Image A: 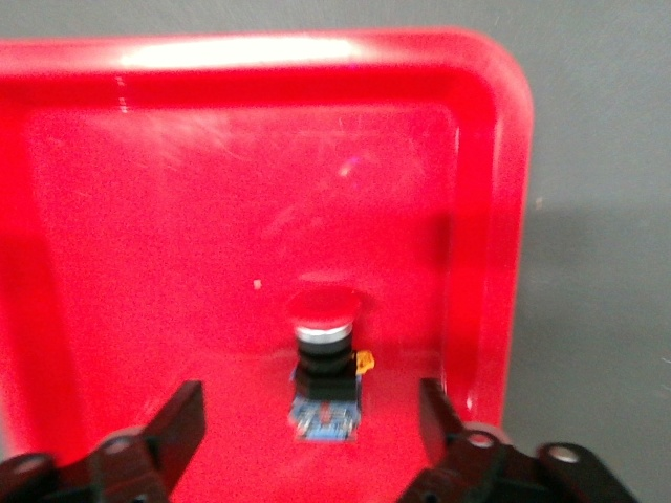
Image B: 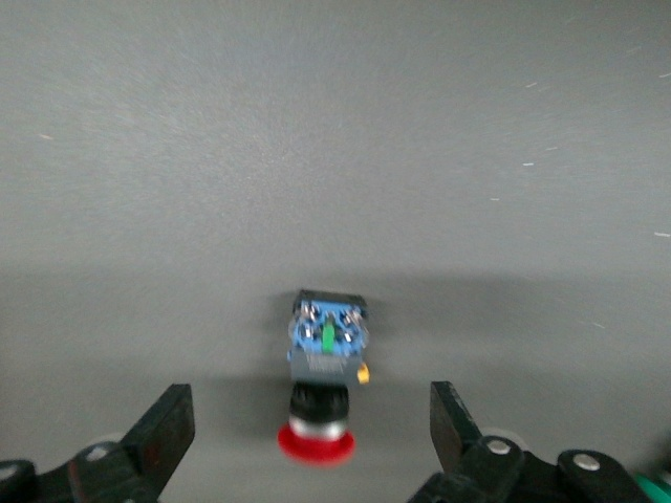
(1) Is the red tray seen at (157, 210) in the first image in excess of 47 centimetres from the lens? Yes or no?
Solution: no
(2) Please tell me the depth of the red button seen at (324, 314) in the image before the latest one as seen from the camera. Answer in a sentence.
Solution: The red button seen at (324, 314) in the image before the latest one appears at a camera distance of 19.3 centimetres.
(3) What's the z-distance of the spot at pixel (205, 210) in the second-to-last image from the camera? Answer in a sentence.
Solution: The z-distance from the camera to the spot at pixel (205, 210) in the second-to-last image is 20.7 centimetres.
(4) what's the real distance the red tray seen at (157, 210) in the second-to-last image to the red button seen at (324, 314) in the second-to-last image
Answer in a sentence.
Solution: The estimated distance from the red button seen at (324, 314) in the second-to-last image to the red tray seen at (157, 210) in the second-to-last image is 10.2 centimetres.
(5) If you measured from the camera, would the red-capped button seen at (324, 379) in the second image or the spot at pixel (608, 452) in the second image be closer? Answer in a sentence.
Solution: Of the red-capped button seen at (324, 379) in the second image and the spot at pixel (608, 452) in the second image, the one in front from the camera's view is the red-capped button seen at (324, 379) in the second image.
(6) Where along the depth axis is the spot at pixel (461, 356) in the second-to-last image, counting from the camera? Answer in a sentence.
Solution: Seen from the camera, the spot at pixel (461, 356) in the second-to-last image lies at a depth of 20.7 centimetres.
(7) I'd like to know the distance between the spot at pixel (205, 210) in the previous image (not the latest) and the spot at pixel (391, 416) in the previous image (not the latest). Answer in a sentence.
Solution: The direct distance between the spot at pixel (205, 210) in the previous image (not the latest) and the spot at pixel (391, 416) in the previous image (not the latest) works out to 15.3 centimetres.
